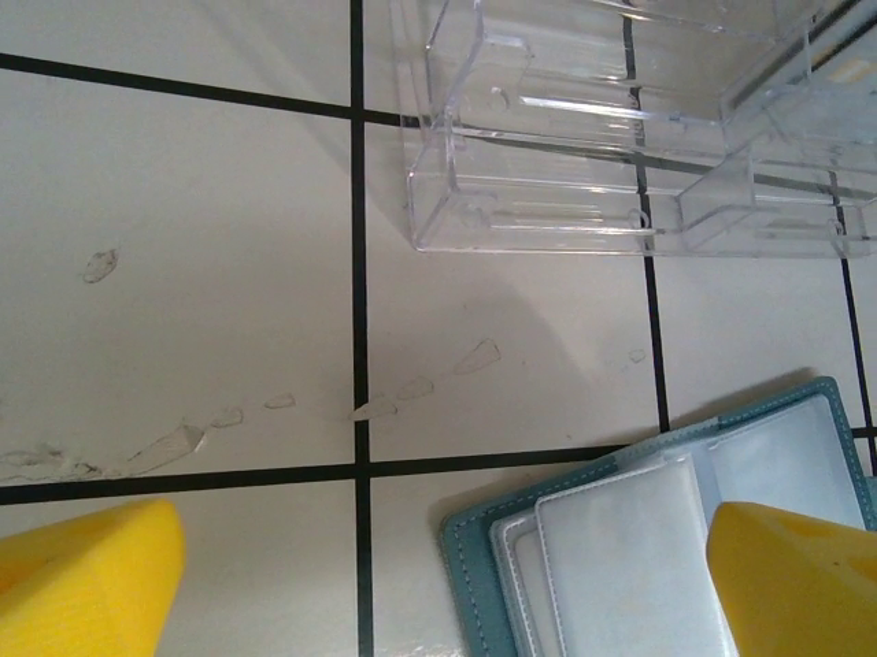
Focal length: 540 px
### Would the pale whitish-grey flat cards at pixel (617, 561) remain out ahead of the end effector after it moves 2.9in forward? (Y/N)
N

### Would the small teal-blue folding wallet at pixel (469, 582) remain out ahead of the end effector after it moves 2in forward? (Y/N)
N

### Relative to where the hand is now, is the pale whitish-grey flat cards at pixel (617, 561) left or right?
right

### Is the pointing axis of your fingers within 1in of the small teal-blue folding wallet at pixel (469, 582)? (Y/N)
N

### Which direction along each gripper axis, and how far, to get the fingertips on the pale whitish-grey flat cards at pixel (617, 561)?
1.9in to the right, 2.1in down and 1.5in forward

